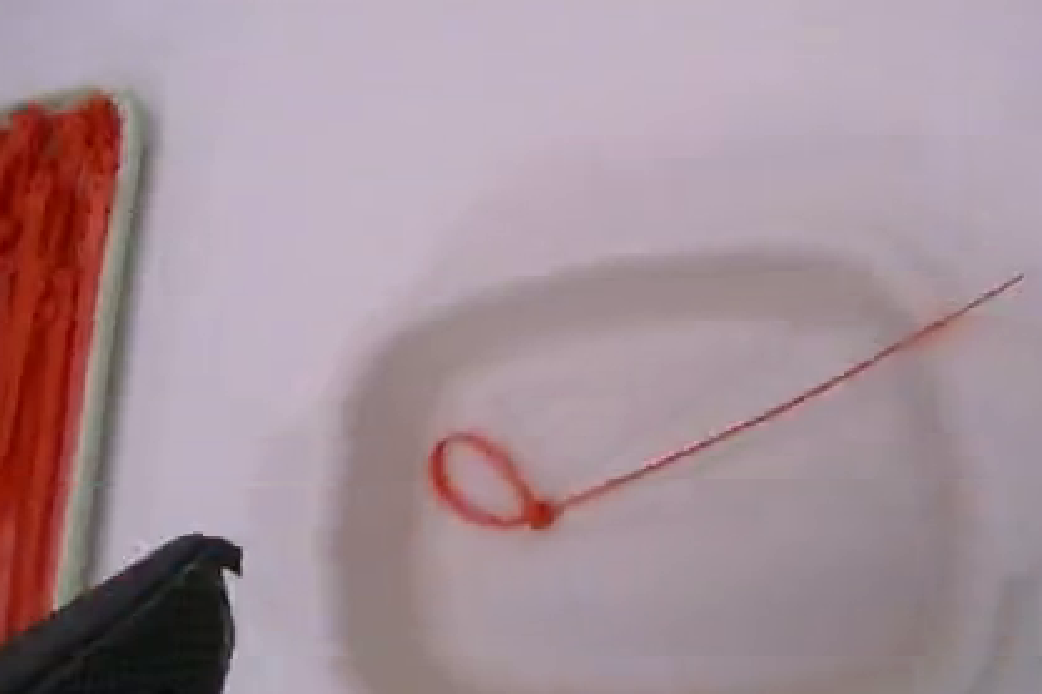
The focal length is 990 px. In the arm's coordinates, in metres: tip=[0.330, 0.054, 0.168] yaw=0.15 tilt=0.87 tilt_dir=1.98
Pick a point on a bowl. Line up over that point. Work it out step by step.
Bowl: pixel (795, 602)
Going straight down, the gripper lands at: (873, 607)
Offset right in the image ~ -0.022 m
Offset up in the image ~ 0.002 m
Image right, in the arm's axes = (cos(yaw), sin(yaw)) = (cos(0.15), sin(0.15)) = (0.989, 0.149)
Image up, in the arm's axes = (-sin(yaw), cos(yaw)) = (-0.149, 0.989)
Move = offset right * image right + offset up * image up = -0.022 * (0.989, 0.149) + 0.002 * (-0.149, 0.989) = (-0.022, -0.001) m
New position = tip + move = (0.330, 0.054) + (-0.022, -0.001) = (0.308, 0.053) m
Distance to move = sqrt((-0.022)**2 + (-0.001)**2) = 0.022 m
Lined up to begin with (within 0.02 m)? 0.022 >= 0.02, so no
